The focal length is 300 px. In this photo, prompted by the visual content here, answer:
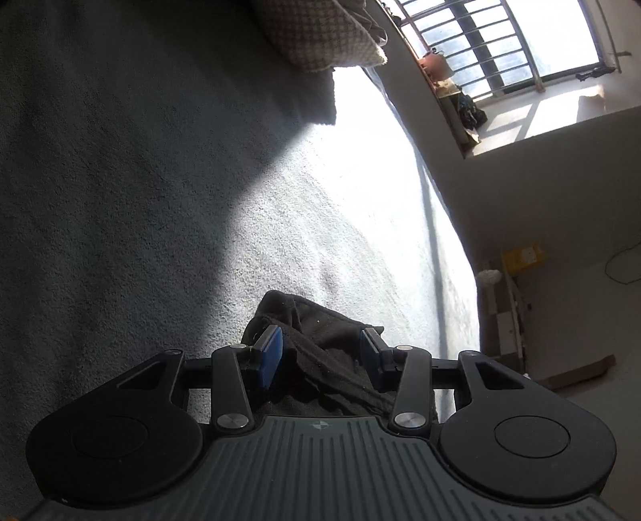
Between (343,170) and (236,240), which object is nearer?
(236,240)

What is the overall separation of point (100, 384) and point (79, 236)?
0.249 ft

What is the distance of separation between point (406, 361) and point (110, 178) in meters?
0.18

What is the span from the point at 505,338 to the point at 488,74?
72.73 inches

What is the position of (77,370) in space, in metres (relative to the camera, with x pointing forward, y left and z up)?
(0.101, 0.117, -0.051)

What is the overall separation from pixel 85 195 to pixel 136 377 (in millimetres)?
115

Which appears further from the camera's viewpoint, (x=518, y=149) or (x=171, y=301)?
(x=518, y=149)

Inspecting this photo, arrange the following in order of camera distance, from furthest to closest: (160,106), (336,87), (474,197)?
(474,197), (336,87), (160,106)

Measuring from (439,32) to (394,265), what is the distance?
2.11 meters

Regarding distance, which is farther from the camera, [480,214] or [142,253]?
[480,214]

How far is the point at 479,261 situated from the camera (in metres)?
1.87

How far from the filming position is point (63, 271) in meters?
0.11

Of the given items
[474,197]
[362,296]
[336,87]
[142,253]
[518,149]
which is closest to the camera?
[142,253]

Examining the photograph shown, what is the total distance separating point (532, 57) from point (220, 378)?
8.441ft

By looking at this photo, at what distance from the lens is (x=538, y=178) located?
55.55 inches

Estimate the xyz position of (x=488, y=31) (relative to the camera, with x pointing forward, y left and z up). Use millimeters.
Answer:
(1399, -1190, 1660)

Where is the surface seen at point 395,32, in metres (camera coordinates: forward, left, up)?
(1.150, -0.370, 1.164)

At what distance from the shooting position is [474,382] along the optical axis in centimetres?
7.2

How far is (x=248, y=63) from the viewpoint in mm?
277

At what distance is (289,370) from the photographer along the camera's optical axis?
200 millimetres

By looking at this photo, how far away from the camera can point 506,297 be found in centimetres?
158.8

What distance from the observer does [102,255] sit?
0.419 ft

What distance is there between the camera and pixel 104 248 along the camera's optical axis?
129 millimetres
